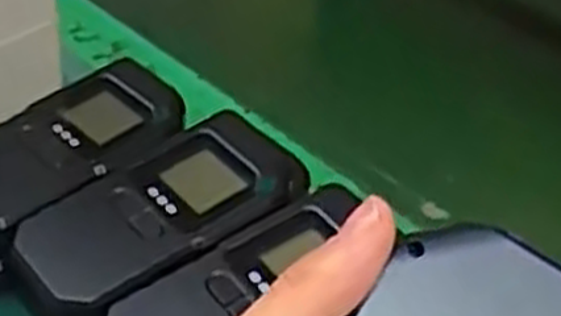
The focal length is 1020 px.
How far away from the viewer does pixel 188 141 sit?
1.411 feet

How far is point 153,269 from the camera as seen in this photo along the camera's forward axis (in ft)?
1.251

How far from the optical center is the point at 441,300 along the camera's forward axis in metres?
0.255

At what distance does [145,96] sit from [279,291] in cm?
22.0

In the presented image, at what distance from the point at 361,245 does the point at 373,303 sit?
15 millimetres

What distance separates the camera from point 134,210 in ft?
1.319

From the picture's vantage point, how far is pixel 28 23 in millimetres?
427

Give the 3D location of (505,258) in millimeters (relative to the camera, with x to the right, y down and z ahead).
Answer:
(54, 24, 260)

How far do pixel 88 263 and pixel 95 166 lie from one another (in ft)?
0.172

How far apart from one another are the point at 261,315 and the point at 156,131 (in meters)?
0.202

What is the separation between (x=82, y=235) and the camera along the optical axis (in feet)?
1.294

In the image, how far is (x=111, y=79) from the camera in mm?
456

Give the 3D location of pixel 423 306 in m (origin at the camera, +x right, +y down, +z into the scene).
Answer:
(0.034, 0.035, 0.253)

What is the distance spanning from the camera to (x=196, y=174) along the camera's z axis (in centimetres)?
41.8

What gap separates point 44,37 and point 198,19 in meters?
0.962

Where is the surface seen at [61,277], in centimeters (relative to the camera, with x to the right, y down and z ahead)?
(-8.1, 4.4, 37.7)

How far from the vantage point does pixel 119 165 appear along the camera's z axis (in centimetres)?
42.2
